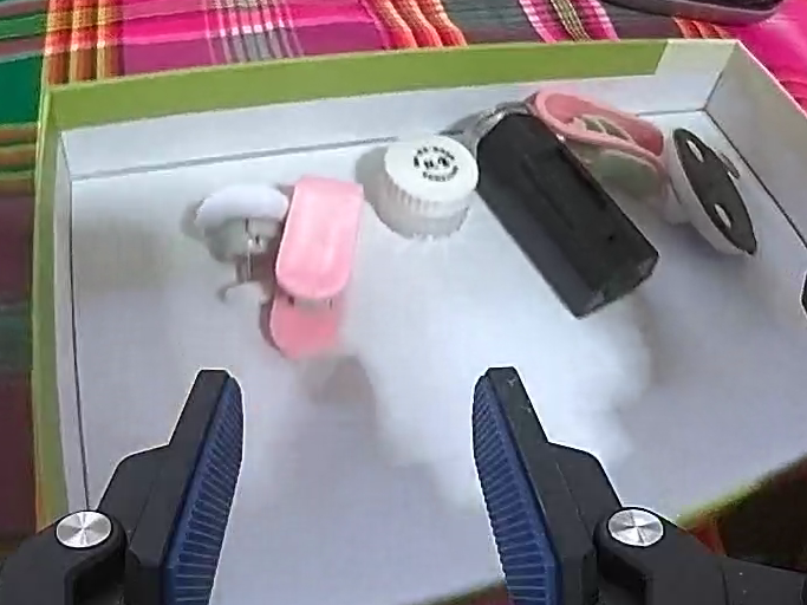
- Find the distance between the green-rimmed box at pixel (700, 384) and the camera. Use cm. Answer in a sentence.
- The camera sees the green-rimmed box at pixel (700, 384) at a depth of 18.1 centimetres.
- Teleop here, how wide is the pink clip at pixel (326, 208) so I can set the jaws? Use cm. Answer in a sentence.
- The width across the pink clip at pixel (326, 208) works out to 1.7 centimetres.
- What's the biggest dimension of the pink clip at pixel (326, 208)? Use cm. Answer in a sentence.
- The actual length of the pink clip at pixel (326, 208) is close to 4.5 centimetres.
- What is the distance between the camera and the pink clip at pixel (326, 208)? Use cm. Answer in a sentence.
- In camera coordinates, the pink clip at pixel (326, 208) has a depth of 18.0 centimetres.
